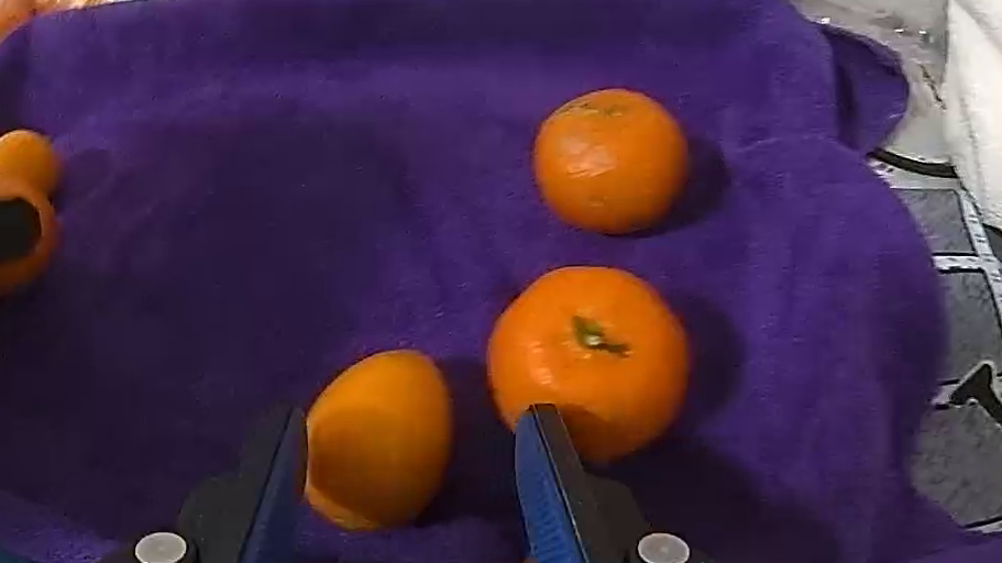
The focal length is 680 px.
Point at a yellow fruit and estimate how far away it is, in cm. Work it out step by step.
Position in the image: (382, 422)
Opposite edges: (378, 354), (378, 528)
Size in pixels = 528 - 354 = 174 px
True size ≈ 3.5 cm
Distance from the camera = focal length × true size / size in pixels = 680 × 3.5 / 174 = 13.7 cm
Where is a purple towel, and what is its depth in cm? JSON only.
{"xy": [296, 189], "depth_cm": 21.5}
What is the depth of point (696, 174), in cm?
18.6
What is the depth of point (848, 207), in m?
0.13
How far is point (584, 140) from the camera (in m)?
0.17
